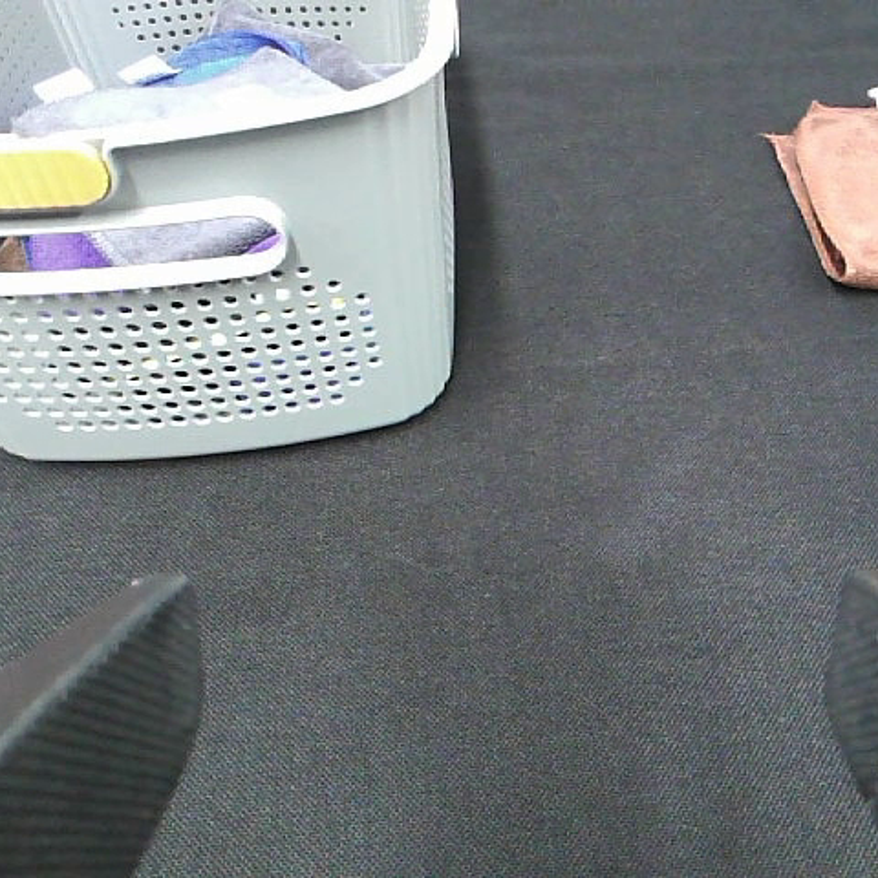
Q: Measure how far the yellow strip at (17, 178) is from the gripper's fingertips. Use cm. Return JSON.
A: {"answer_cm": 25.3}
